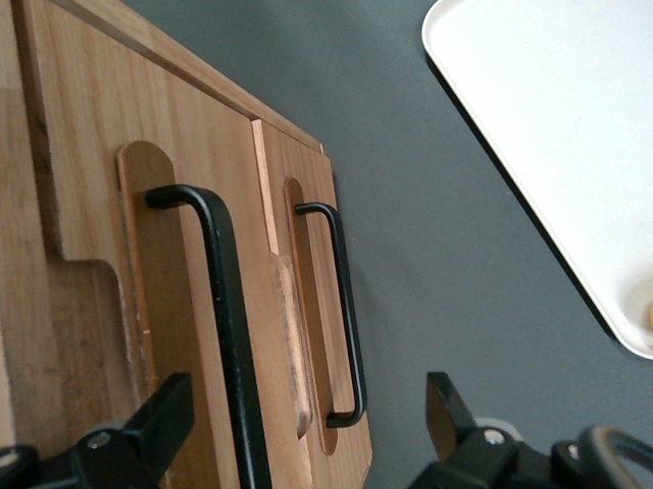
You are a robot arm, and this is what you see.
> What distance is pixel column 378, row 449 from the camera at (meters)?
Close to 0.422 m.
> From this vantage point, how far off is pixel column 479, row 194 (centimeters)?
37.9 cm.
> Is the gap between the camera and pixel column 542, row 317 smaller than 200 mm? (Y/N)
N.
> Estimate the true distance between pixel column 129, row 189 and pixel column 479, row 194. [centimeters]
Just about 31.8 cm.
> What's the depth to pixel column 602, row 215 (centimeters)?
It's 34.5 cm away.
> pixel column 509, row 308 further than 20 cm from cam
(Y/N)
Y.
